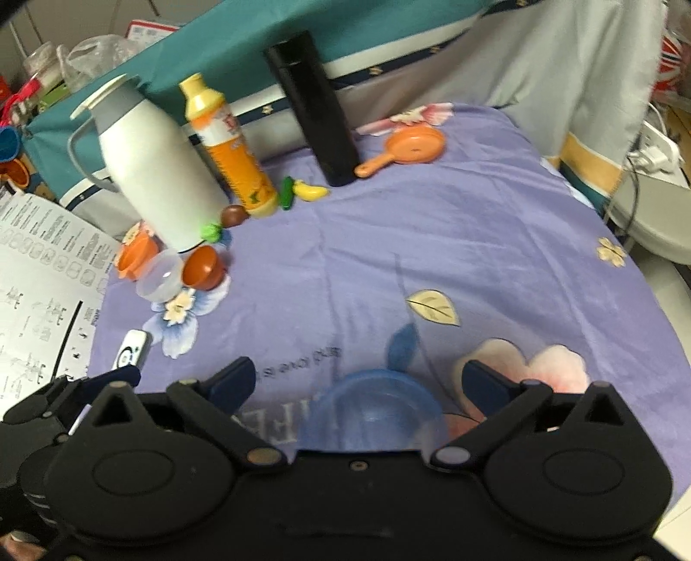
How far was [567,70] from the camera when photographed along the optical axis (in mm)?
347

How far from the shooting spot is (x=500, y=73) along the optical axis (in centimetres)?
42.2

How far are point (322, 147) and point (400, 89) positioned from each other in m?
0.166

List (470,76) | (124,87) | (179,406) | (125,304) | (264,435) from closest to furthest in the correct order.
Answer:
(179,406)
(264,435)
(124,87)
(470,76)
(125,304)

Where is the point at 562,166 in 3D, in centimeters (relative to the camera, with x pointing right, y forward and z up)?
(36.6, 46.0, 21.0)

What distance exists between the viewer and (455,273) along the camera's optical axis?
0.310 m

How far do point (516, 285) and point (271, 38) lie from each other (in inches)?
16.54

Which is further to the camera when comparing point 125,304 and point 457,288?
point 125,304

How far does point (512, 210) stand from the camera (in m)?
0.336

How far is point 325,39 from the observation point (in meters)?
0.336

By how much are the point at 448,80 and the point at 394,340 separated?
1.418 feet

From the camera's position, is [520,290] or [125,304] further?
[125,304]

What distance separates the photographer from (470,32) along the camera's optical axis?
1.128ft

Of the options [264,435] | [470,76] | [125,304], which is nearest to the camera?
[264,435]

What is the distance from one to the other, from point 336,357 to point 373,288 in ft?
0.270

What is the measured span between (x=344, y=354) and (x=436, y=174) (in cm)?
26.7

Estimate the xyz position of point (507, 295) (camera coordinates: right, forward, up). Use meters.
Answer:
(0.140, 0.278, -0.011)

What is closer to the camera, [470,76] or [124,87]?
[124,87]

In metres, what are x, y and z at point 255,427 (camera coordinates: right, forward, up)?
(-0.098, 0.276, -0.138)

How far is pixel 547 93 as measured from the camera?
0.404 m

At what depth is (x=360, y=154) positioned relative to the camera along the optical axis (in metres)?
0.489

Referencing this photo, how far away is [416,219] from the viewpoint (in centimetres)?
37.0

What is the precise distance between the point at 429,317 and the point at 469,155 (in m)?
0.269
